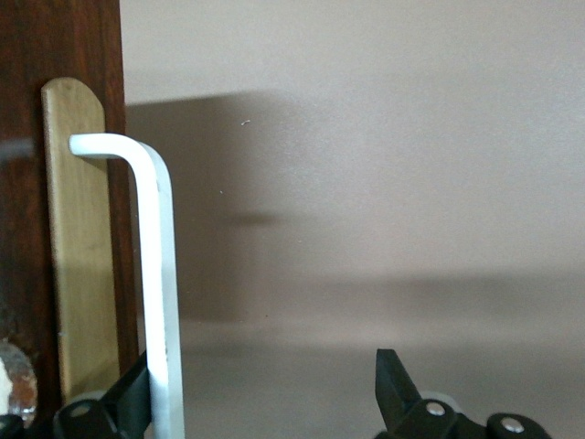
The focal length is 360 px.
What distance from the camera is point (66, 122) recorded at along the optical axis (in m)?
0.128

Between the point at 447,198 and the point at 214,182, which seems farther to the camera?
the point at 214,182

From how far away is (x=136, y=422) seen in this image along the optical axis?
4.83 inches

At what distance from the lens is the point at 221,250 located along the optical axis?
0.275m

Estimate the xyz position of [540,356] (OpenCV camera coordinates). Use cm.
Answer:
(16.8, 9.1, 24.0)

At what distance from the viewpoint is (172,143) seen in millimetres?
276

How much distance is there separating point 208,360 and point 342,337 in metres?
0.109

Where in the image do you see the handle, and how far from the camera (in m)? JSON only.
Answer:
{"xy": [157, 275], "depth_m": 0.122}

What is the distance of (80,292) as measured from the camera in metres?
0.131

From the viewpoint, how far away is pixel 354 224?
256mm

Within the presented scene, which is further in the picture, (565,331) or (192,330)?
(192,330)

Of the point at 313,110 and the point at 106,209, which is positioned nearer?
the point at 106,209

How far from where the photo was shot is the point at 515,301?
241 millimetres

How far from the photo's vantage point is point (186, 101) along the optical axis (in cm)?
27.2

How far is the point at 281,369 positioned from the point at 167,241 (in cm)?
18.6

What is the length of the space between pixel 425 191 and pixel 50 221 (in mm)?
216

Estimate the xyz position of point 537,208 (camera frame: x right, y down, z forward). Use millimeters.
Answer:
(162, -10, 235)

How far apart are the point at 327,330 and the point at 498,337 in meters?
0.119
